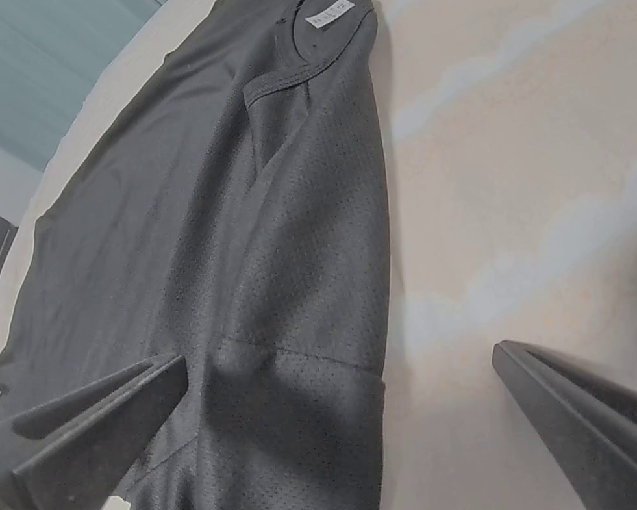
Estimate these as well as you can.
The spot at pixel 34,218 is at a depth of 65.6 centimetres.
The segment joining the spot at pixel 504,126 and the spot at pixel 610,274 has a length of 6.0 centimetres.
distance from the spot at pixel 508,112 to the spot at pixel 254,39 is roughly 21.1 centimetres
